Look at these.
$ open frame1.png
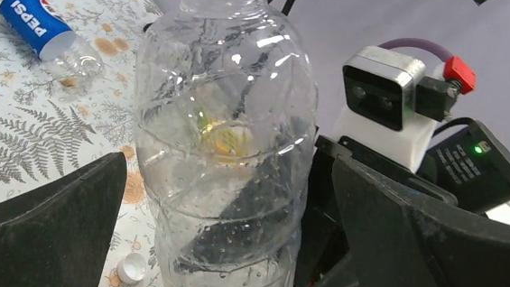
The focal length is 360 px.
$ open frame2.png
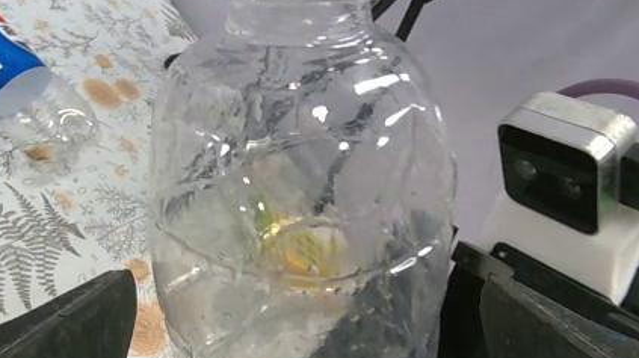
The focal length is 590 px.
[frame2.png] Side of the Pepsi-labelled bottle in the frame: left.
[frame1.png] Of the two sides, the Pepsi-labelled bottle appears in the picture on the left.
